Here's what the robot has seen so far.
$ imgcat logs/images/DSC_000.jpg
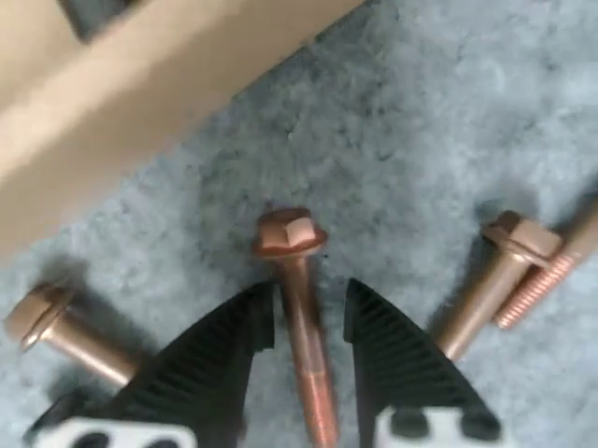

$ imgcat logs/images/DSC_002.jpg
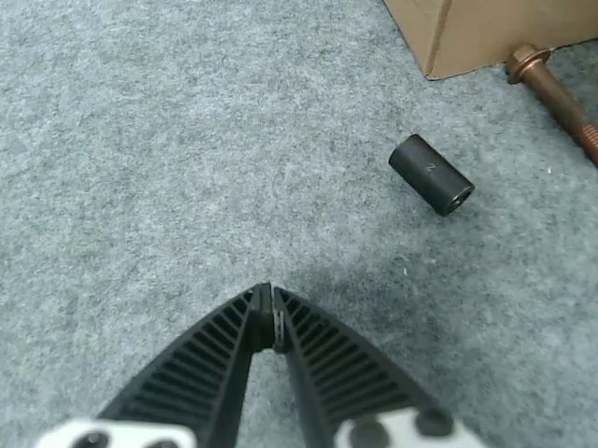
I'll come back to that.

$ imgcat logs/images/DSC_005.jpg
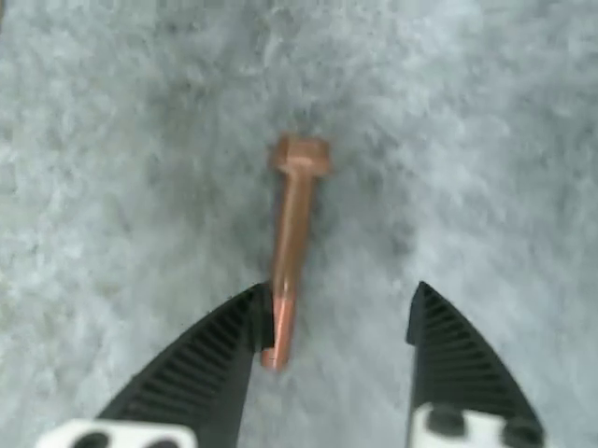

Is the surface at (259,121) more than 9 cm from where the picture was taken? Yes.
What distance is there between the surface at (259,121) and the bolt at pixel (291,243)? 3.9 cm.
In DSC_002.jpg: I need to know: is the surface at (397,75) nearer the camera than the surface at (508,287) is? No.
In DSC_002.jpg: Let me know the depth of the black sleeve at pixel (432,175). 17.4 cm.
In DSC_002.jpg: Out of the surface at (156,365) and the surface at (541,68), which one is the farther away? The surface at (541,68).
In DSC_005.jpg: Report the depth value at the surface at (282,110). 13.1 cm.
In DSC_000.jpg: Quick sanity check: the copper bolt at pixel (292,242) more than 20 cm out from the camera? No.
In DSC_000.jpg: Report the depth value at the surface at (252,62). 8.6 cm.
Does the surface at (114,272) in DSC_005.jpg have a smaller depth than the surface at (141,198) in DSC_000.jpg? No.
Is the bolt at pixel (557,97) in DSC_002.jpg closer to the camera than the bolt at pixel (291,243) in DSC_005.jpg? No.
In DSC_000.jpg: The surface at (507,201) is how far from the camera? 12.3 cm.
